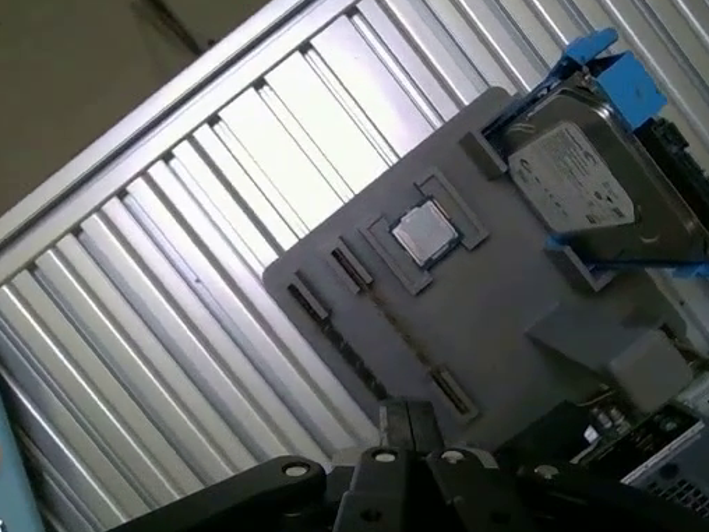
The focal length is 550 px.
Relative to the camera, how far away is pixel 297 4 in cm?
36.5

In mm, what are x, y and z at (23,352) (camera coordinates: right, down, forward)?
(-227, 59, 380)

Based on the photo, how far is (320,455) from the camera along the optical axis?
15.06 inches

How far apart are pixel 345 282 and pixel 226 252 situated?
0.276 feet

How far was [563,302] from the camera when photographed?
36.8 centimetres

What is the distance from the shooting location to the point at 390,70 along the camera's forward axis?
0.37m

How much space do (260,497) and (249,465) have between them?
0.997 feet

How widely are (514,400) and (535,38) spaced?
245 mm

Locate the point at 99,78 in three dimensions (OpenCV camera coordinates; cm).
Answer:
(-49.4, -36.3, 107.4)

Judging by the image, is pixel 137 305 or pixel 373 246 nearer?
pixel 373 246

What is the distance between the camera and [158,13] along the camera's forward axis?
3.492 ft

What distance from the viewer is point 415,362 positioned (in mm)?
368

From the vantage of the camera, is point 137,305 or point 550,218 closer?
point 550,218

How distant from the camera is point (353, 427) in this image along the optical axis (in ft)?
1.25

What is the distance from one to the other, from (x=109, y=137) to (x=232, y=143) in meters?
0.08

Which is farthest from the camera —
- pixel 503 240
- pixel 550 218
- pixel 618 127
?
pixel 503 240

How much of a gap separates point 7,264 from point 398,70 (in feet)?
0.96

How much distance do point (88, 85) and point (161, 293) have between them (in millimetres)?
877

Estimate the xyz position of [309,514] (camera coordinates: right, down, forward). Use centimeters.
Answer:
(-0.8, 4.7, 10.3)

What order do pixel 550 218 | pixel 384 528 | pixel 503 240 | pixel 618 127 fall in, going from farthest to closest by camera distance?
pixel 503 240 → pixel 550 218 → pixel 618 127 → pixel 384 528

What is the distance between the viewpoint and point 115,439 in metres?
0.38

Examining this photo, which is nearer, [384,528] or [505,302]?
[384,528]

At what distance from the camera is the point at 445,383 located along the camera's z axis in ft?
1.18
